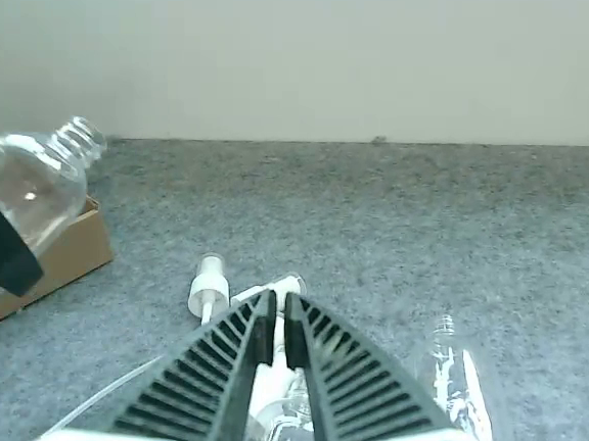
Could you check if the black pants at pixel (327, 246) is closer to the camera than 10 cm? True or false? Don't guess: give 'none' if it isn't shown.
none
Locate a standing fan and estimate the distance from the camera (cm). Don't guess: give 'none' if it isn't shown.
none
From this vantage point, how far off is the bottle at pixel (453, 377)? Don't guess: give 'none' if it isn't shown.
23.0 cm
